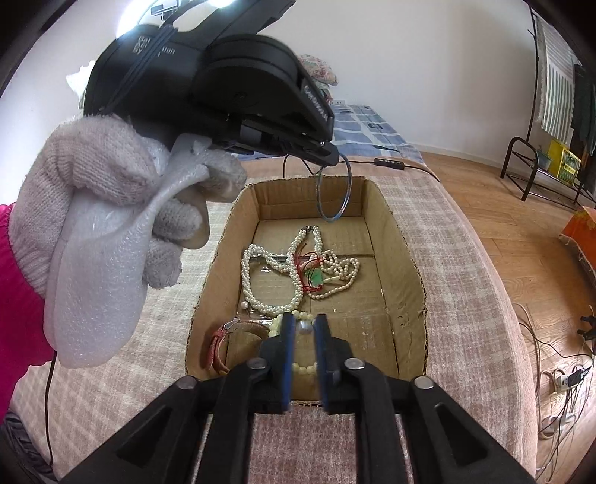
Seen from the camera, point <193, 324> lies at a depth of 155 millimetres.
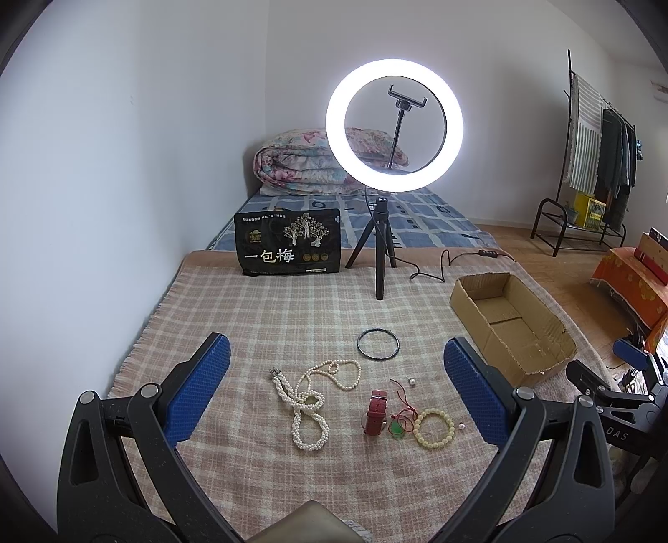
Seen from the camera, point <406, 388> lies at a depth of 334 millimetres.
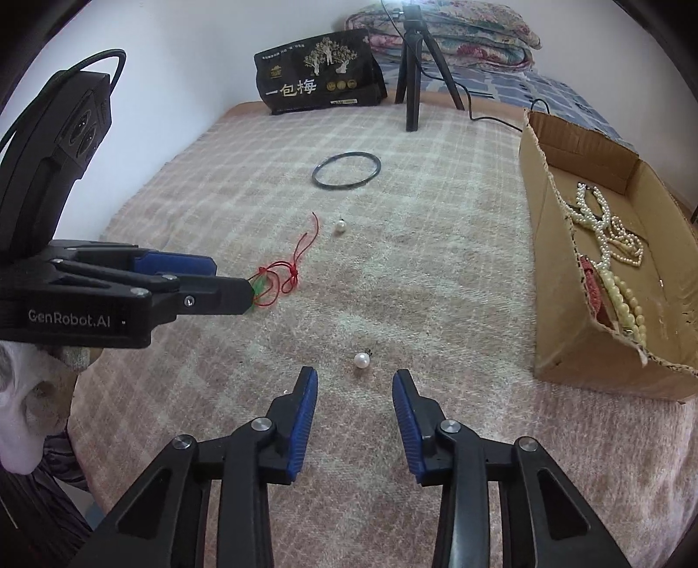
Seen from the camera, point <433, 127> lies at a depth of 285 millimetres.
